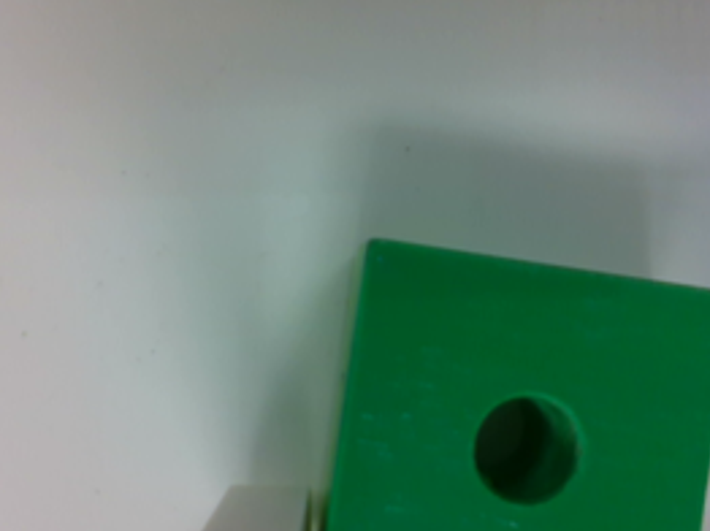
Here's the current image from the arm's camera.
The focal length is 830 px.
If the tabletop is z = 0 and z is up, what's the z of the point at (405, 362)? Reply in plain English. Relative to the tabletop, the height of the point at (405, 362) is 29 mm.
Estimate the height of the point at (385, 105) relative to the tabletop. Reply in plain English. The point at (385, 105) is 0 mm above the tabletop.
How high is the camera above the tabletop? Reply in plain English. The camera is 154 mm above the tabletop.
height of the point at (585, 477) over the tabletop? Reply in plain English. Relative to the tabletop, the height of the point at (585, 477) is 30 mm.
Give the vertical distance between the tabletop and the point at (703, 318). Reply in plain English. The point at (703, 318) is 30 mm above the tabletop.
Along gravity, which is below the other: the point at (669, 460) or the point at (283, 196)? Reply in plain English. Of the point at (669, 460) and the point at (283, 196), the point at (283, 196) is lower.
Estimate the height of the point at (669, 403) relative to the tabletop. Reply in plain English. Relative to the tabletop, the height of the point at (669, 403) is 30 mm.
